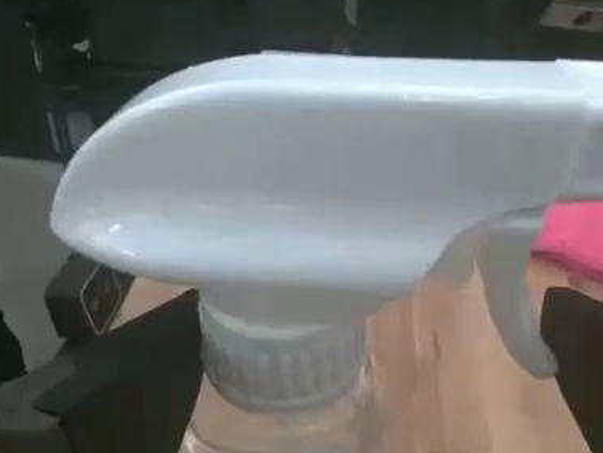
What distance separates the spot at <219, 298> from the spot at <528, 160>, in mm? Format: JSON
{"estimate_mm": 53}

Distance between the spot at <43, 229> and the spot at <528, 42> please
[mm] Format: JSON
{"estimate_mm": 1765}

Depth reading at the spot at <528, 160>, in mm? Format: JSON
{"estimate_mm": 74}

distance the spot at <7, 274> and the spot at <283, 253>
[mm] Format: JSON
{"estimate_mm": 1695}

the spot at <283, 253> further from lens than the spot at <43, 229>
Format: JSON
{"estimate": false}

